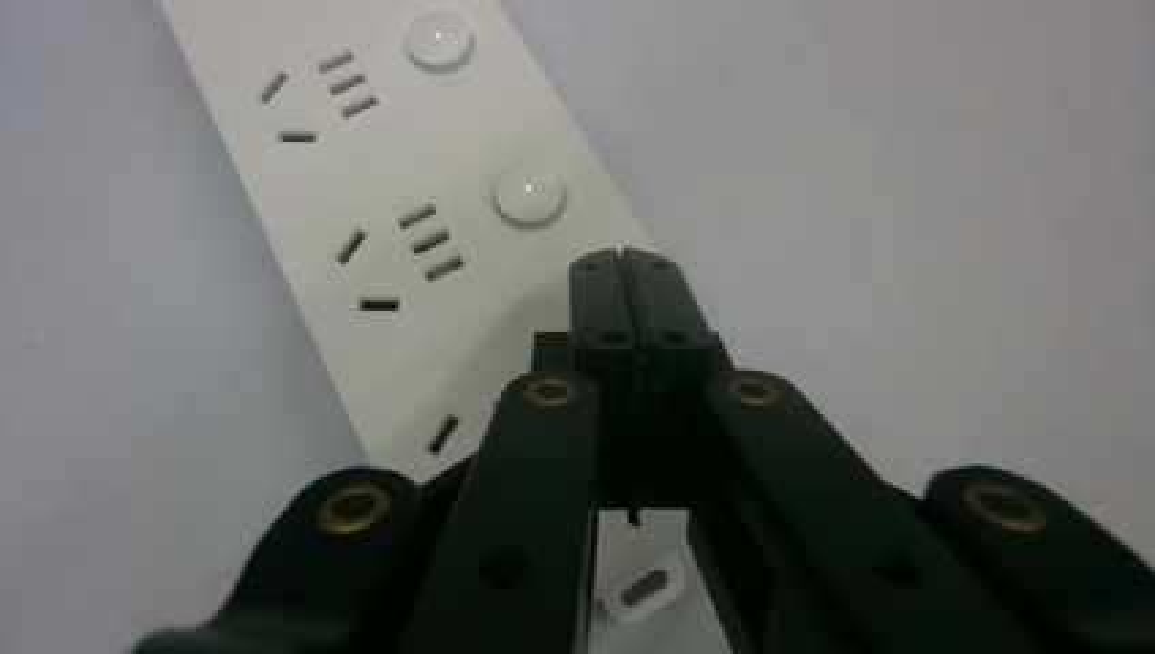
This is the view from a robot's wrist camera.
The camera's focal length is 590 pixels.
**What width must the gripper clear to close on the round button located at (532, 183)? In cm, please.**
1.5 cm.

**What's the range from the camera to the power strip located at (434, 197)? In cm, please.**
12.4 cm.

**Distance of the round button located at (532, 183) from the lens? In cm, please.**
12.4 cm.

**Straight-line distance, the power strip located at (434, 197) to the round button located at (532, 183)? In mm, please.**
21 mm.

